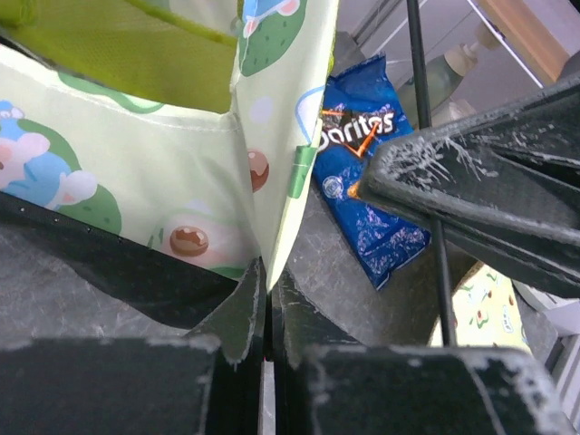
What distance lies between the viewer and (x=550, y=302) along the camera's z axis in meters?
0.67

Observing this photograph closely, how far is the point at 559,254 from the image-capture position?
0.350ft

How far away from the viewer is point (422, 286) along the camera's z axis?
57.4cm

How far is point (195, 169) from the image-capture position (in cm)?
14.1

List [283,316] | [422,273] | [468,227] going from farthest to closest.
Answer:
[422,273], [468,227], [283,316]

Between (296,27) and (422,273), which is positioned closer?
(296,27)

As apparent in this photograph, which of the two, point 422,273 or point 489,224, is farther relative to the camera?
point 422,273

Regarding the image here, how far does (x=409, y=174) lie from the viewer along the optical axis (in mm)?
109

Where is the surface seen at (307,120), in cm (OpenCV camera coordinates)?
(0.5, -2.9, 11.9)

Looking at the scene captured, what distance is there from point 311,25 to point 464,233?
7.8 cm

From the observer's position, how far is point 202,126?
0.14 metres

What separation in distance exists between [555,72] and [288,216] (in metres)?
0.53

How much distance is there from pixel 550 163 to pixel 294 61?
0.08 metres

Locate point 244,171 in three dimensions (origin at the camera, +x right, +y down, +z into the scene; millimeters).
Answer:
(-16, -16, 138)

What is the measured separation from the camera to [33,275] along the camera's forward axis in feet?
1.04

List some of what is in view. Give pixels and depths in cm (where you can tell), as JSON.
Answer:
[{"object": "tent fabric", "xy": [285, 246], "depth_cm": 12.2}, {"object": "pole", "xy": [420, 72]}]

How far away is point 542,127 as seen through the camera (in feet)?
0.39

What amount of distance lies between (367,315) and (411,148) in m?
0.41
